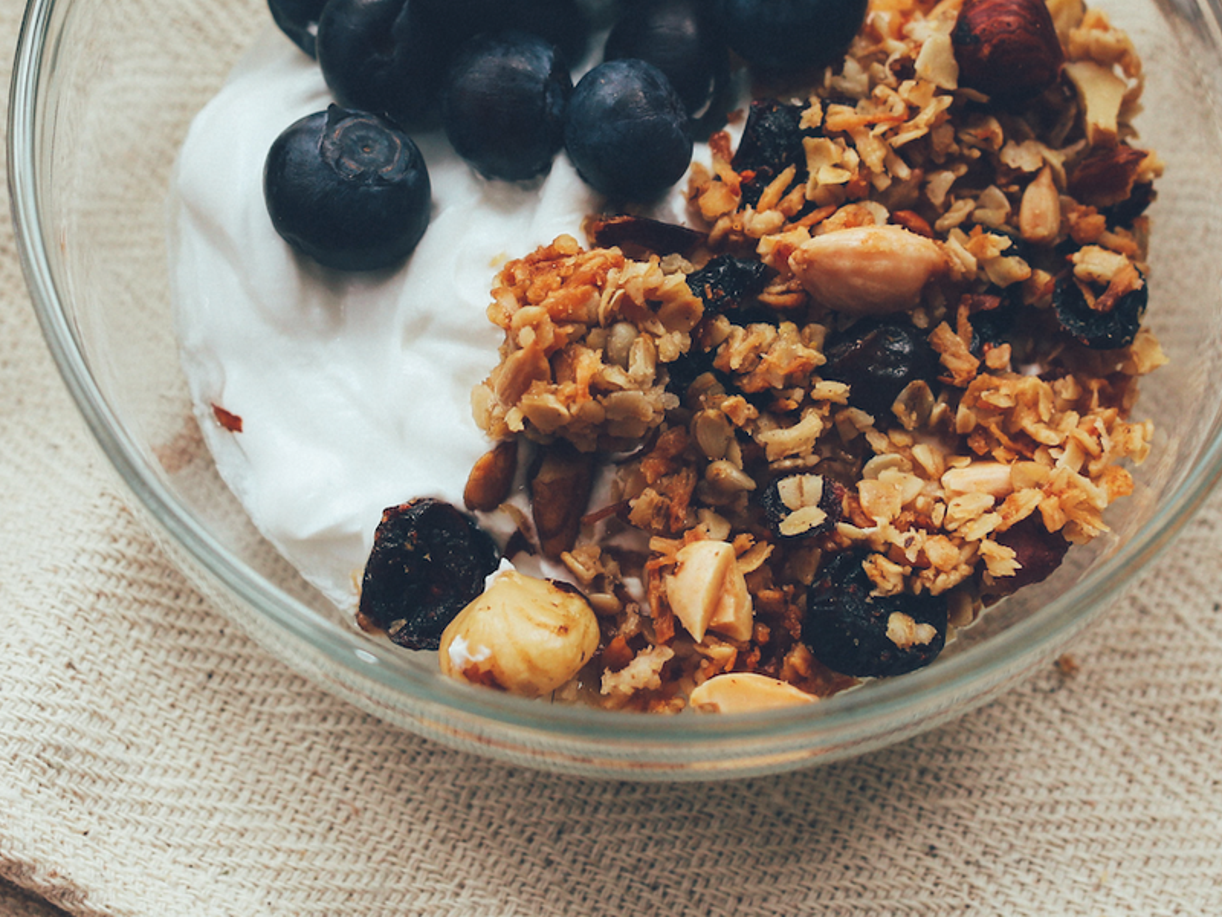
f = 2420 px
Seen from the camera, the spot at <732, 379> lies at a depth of 21 cm.
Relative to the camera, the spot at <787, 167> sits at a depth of 22 cm.
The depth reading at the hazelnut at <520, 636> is 20 cm.
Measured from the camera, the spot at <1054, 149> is 22 cm away.
